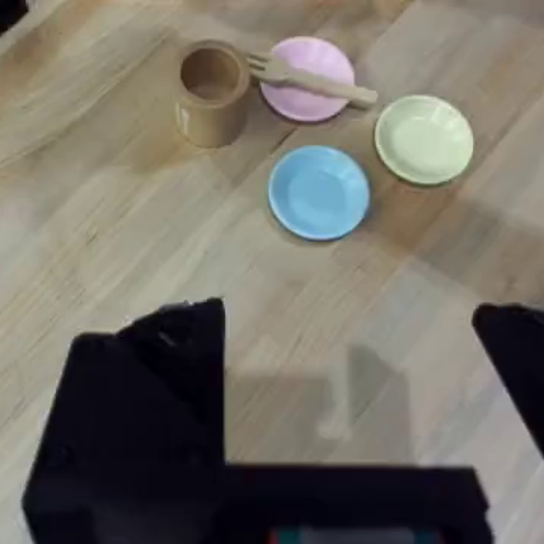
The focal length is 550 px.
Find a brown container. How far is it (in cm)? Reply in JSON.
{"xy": [212, 76], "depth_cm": 42.4}
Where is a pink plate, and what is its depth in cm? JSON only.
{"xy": [310, 53], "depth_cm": 46.4}
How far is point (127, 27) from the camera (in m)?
0.475
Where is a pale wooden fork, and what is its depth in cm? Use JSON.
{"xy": [272, 70], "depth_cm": 44.9}
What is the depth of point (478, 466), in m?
0.389
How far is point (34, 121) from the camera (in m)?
0.448
